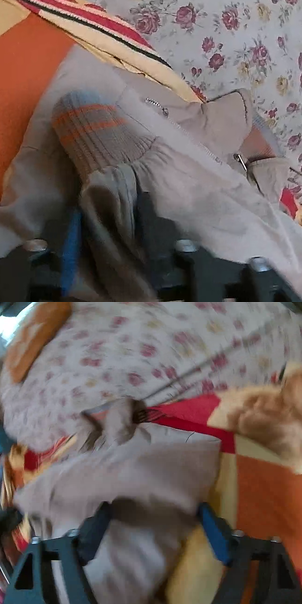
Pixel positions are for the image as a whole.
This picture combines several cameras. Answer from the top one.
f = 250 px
the gathered sleeve at (112, 200) camera depth: 4.2 inches
depth at point (156, 105): 9.3 inches
point (246, 299) vs the striped ribbed cuff at (96, 136) nearer camera: point (246, 299)
